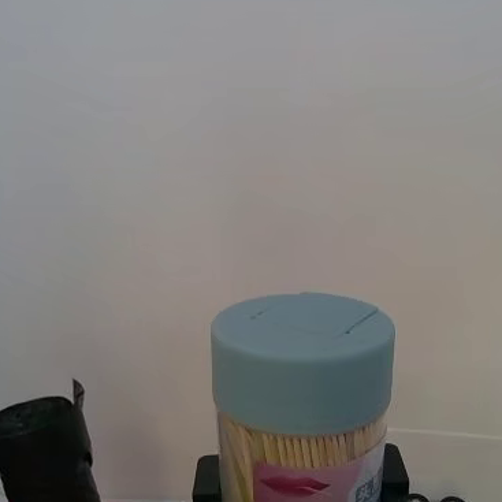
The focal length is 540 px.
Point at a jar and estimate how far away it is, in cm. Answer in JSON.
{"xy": [302, 363], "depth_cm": 11.1}
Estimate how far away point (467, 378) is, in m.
0.368
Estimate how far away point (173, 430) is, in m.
0.428
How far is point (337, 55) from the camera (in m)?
0.295
